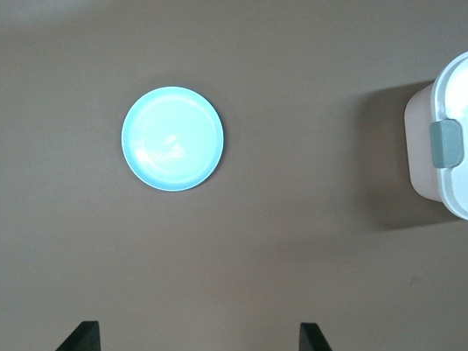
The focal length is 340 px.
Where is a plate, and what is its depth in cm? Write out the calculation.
Pixel: (171, 127)
Endpoints: (172, 87), (172, 191)
Span in the image = 191 - 87 = 104 px
Physical span ≈ 18.6 cm
Distance from the camera = focal length · physical span / span in the image = 340 · 18.6 / 104 = 60.8 cm
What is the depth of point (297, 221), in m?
0.641
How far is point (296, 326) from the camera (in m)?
0.667
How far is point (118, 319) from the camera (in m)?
0.678
